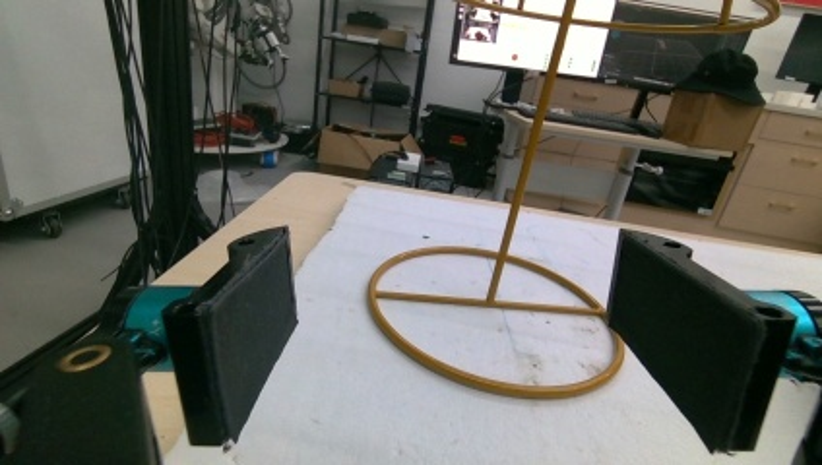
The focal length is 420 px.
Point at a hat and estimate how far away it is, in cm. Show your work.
Position in the image: (726, 72)
Endpoints: (720, 92), (729, 52)
Apparent size = √((729 - 720)² + (92 - 52)²) = 41 px
Physical size ≈ 14.2 cm
Depth = focal length × physical size / apparent size = 420 × 14.2 / 41 = 145.5 cm
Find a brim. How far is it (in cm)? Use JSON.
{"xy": [745, 93], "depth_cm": 144.9}
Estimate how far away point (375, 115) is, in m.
3.291
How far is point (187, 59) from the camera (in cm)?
107.5
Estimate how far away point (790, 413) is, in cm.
22.2
